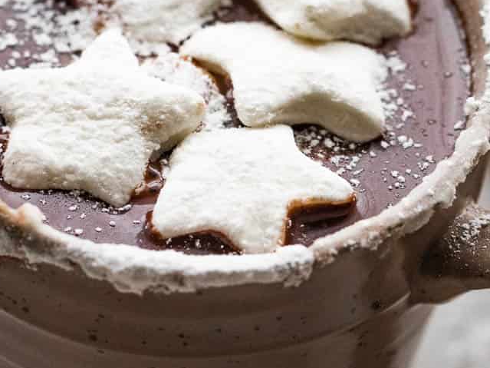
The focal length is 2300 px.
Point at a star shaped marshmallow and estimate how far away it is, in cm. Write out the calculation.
Pixel: (89, 122)
Opposite edges: (9, 130), (202, 108)
Apparent span = √((202 - 9)² + (130 - 108)²) = 194 px
Actual span ≈ 2.6 cm
Distance from the camera = focal length × actual span / apparent span = 2300 × 2.6 / 194 = 30.8 cm
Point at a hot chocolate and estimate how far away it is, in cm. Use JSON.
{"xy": [185, 49], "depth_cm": 32.5}
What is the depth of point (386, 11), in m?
0.33
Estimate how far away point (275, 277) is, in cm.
28.9
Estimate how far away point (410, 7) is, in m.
0.33
